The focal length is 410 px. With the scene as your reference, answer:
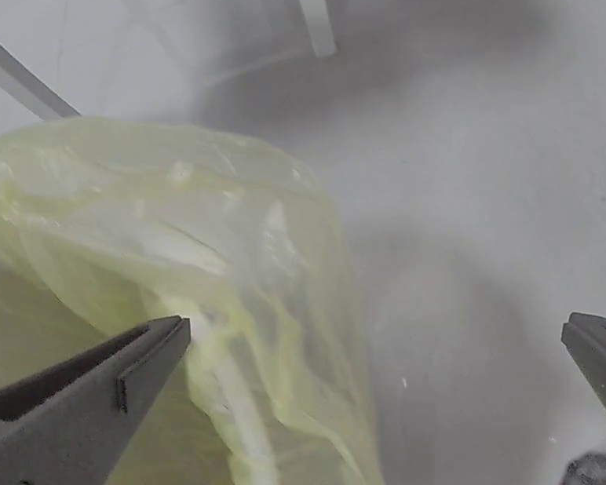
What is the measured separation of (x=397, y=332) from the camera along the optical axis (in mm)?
371

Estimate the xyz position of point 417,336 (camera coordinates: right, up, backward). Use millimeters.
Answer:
(100, -87, -366)

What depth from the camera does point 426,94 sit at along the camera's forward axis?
1.336ft

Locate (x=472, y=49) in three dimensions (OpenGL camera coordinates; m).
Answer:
(0.193, 0.215, -0.404)

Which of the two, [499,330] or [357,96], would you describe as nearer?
[499,330]

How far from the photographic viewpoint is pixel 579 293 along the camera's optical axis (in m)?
0.334

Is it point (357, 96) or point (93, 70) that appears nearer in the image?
point (357, 96)

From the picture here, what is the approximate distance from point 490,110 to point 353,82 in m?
0.157

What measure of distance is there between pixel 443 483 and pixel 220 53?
0.524 meters

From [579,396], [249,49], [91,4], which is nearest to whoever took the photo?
[579,396]

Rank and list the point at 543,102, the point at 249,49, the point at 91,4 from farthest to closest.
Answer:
the point at 91,4 > the point at 249,49 > the point at 543,102

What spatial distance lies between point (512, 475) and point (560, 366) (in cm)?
10.5

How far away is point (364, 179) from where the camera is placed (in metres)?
0.406

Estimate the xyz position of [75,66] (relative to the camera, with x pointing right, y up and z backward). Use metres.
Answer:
(-0.351, 0.239, -0.541)

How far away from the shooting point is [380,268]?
1.266 feet

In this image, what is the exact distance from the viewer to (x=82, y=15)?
570 mm

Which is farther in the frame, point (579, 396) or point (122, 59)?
point (122, 59)

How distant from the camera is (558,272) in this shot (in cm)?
34.3

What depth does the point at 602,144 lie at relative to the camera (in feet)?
1.147

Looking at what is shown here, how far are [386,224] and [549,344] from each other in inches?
7.46

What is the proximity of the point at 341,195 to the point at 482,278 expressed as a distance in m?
0.158

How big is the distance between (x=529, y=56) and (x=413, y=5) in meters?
0.160

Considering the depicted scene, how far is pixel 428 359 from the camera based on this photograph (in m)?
0.360
